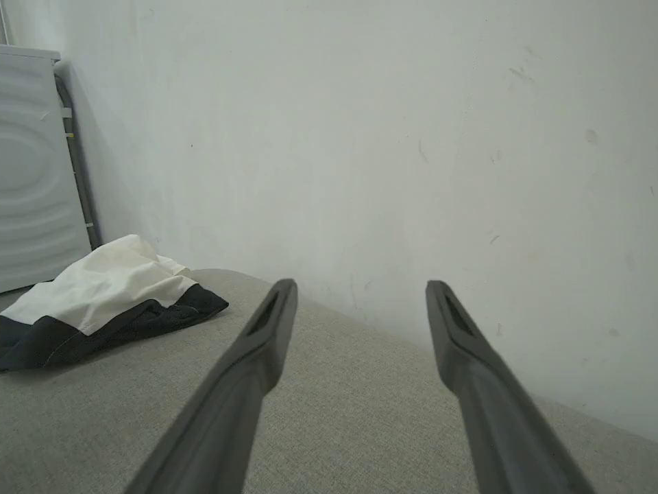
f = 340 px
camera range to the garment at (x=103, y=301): 14 inches
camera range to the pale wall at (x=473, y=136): 16 inches
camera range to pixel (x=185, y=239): 40 inches
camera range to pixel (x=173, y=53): 32 inches
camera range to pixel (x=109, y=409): 12 inches
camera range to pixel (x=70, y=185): 56 inches
